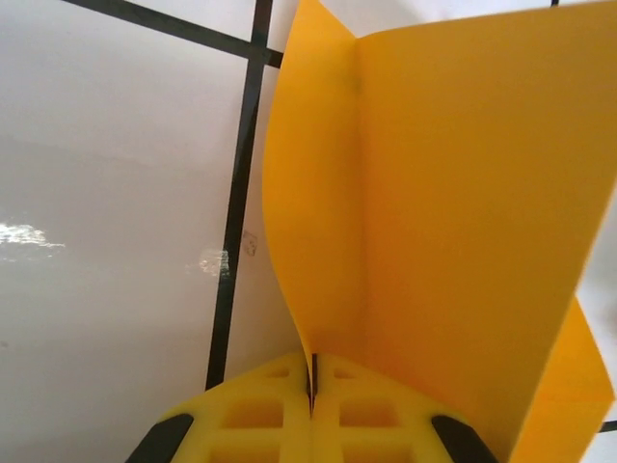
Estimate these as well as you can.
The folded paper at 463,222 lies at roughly 74 millimeters from the camera.
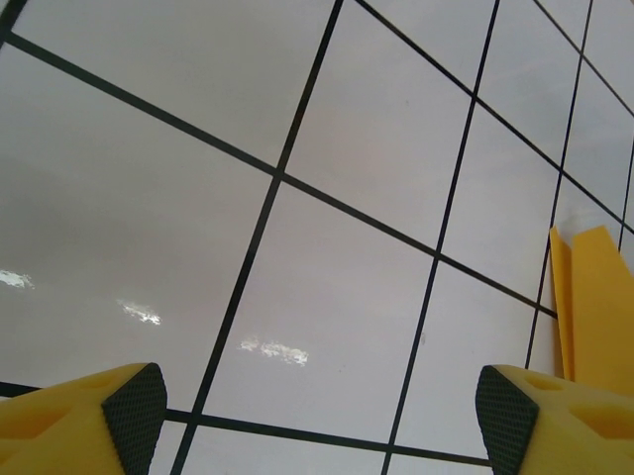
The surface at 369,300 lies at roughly 186 millimeters from the camera.
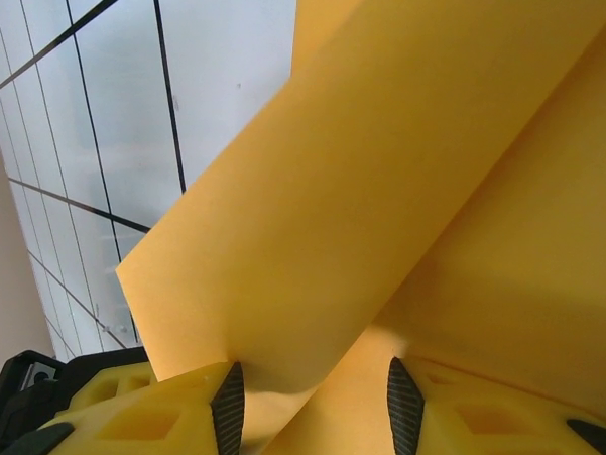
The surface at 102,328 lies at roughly 324 millimeters from the camera.
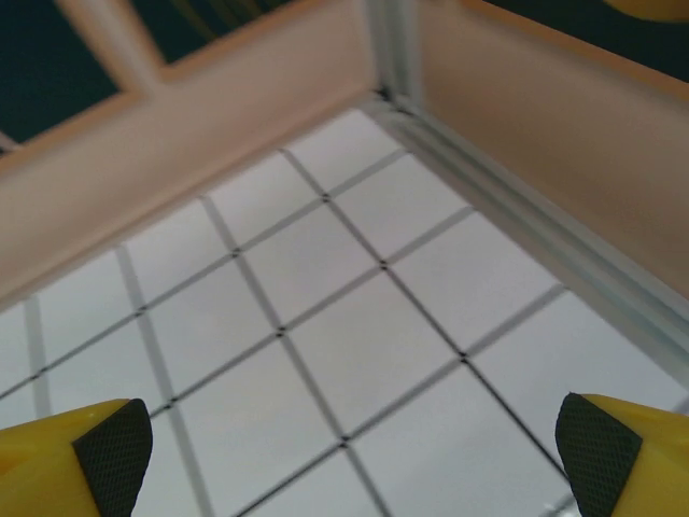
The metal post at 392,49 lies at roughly 462 millimeters from the camera.
